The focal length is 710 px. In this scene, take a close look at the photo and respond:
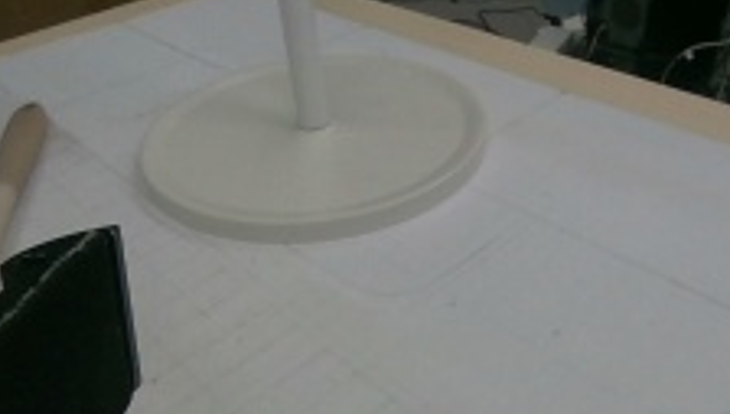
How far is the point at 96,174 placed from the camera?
42.6 cm

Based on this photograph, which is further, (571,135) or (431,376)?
(571,135)

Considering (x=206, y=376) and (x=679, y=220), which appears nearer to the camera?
(x=206, y=376)

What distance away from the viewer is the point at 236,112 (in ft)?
1.501

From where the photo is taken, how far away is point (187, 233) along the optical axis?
0.368 metres

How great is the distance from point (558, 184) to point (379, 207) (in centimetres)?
10.1

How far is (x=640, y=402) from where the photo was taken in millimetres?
255

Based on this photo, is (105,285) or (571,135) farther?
(571,135)

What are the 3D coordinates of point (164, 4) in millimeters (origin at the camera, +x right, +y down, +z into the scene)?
(-192, -194, 690)

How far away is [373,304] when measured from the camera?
311mm

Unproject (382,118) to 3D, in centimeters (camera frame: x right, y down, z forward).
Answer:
(1.1, -5.3, 43.3)

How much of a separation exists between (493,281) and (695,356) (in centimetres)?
8.9

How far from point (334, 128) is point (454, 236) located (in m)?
0.118

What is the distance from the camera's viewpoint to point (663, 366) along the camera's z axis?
26.8 cm

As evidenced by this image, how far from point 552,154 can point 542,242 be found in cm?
8.6

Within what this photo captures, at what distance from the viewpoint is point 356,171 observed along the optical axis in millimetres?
385

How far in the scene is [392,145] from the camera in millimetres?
407
